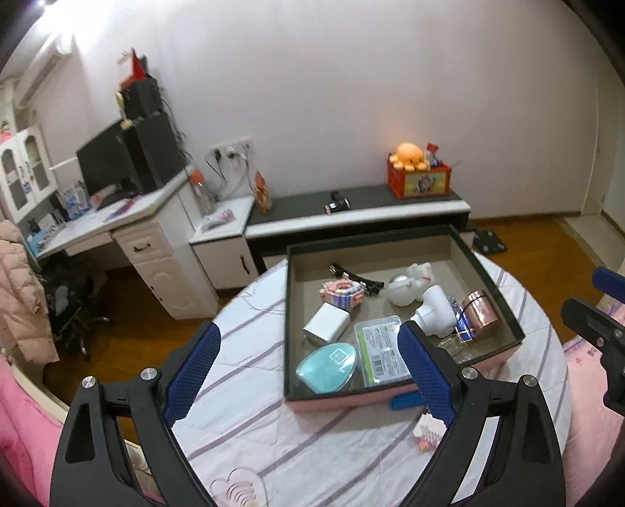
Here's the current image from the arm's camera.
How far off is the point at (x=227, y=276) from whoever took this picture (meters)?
1.27
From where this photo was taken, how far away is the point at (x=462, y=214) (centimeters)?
106
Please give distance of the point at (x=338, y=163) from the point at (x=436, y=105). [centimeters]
70
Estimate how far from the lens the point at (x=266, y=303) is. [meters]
0.36
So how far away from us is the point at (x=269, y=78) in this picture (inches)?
38
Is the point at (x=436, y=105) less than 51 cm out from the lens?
No.
